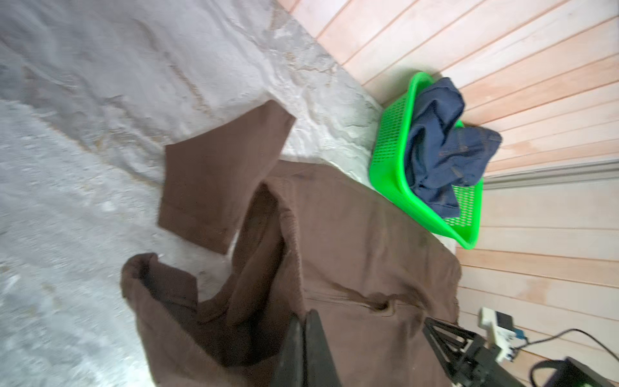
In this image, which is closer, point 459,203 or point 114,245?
point 114,245

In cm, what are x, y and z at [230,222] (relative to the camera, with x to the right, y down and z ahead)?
(-9.5, 2.7, 28.5)

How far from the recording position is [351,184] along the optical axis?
17.10 inches

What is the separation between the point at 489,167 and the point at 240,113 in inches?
30.73

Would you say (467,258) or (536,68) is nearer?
(536,68)

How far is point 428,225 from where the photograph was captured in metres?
0.54

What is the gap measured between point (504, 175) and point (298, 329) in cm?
90.1

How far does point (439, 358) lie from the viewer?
0.41m

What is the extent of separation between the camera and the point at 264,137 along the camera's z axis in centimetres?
30.6

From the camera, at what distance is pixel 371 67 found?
46.5cm

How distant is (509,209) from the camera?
2.243 feet

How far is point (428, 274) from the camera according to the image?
57.8cm

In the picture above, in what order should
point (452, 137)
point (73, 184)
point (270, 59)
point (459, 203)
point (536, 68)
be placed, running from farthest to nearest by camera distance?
point (459, 203) → point (452, 137) → point (536, 68) → point (270, 59) → point (73, 184)

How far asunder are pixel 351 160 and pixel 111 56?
37.9 centimetres

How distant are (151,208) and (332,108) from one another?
13.32 inches

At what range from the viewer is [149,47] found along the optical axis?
0.847ft

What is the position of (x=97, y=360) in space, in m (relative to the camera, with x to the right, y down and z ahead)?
(-0.206, 0.150, 0.216)

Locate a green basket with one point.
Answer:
[392, 151]
